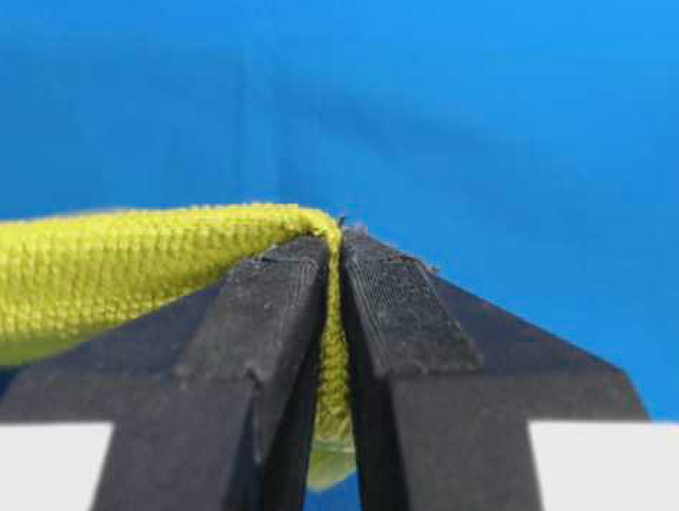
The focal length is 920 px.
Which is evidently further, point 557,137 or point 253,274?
point 557,137

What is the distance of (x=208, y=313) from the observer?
0.101m

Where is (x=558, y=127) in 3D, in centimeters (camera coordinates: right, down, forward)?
(7.4, -4.3, 30.7)

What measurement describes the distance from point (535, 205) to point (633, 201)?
33 millimetres

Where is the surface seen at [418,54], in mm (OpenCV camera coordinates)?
(27, -70, 315)

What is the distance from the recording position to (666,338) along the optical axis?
27.4 cm

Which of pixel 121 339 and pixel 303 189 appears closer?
pixel 121 339

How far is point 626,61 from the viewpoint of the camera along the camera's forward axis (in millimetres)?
325

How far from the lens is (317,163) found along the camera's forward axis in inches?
11.37

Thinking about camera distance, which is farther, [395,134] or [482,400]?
[395,134]

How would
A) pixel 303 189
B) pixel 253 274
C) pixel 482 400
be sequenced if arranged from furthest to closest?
pixel 303 189, pixel 253 274, pixel 482 400

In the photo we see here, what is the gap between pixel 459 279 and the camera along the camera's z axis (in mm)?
275

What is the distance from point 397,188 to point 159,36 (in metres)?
0.096

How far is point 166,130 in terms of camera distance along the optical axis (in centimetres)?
28.8

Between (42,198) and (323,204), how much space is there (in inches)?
3.31

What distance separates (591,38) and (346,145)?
0.343ft

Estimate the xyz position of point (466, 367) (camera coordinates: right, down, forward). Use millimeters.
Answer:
(12, 10, 84)

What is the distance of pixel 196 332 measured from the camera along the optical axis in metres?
0.094

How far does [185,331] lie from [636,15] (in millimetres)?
289

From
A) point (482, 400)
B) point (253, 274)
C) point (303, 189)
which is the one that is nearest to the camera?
point (482, 400)

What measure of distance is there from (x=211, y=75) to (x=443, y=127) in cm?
7.8

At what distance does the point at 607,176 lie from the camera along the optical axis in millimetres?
300

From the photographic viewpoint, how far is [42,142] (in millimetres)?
280
